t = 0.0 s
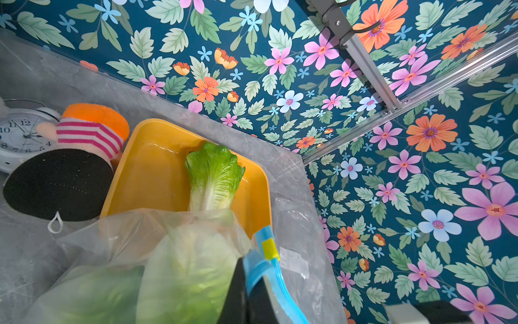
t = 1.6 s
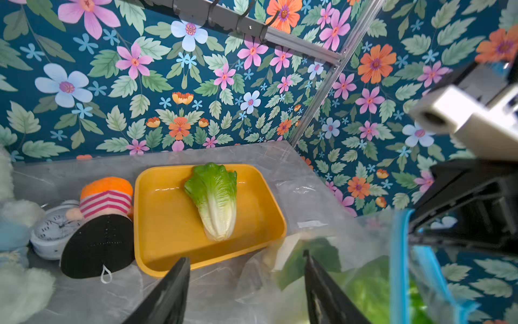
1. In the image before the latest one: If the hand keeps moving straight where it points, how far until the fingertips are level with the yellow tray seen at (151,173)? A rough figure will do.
11 in.
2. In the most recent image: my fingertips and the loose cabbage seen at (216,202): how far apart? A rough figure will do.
14 in.
